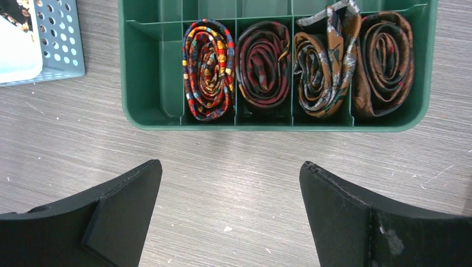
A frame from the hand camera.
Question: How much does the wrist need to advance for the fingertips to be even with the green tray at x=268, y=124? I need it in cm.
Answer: 8.8 centimetres

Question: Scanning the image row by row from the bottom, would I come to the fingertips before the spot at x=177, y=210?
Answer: No

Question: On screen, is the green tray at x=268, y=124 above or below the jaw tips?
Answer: Above

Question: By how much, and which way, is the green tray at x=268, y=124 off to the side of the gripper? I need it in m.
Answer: Right 0.040 metres

